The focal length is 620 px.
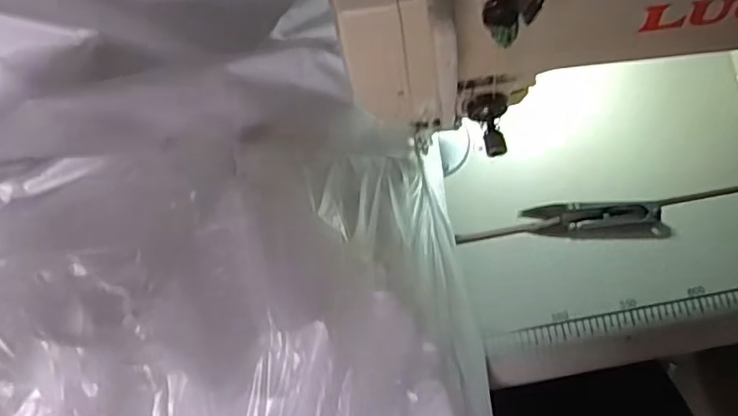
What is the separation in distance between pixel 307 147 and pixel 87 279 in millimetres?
161

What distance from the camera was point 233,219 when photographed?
0.38 m

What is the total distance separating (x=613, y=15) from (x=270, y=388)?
0.911 ft

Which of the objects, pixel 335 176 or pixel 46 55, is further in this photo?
pixel 46 55

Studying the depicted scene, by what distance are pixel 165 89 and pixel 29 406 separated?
0.687 feet

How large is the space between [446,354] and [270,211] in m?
0.15

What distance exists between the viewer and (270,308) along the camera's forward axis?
36.1 cm

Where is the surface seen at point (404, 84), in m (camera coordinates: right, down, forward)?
(0.020, -0.066, 0.334)

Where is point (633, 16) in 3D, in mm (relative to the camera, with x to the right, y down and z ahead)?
(132, -95, 299)

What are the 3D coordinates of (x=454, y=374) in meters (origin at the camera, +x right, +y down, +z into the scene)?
(0.059, 0.113, 0.415)

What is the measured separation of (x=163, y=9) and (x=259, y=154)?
15.6 cm

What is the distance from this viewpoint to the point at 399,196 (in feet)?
1.50

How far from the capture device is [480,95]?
13.88 inches

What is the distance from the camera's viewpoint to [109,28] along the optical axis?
47.1 cm

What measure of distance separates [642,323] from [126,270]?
0.35 m

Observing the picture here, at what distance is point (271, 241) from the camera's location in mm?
374

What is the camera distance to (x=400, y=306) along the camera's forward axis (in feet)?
1.35

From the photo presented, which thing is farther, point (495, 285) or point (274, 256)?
point (495, 285)

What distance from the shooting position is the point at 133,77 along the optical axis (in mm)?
444

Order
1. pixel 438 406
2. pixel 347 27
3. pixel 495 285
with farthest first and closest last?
1. pixel 495 285
2. pixel 438 406
3. pixel 347 27

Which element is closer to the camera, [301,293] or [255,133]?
[301,293]

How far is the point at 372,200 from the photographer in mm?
436

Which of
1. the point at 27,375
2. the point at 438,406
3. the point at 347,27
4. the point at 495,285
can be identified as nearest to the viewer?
the point at 347,27
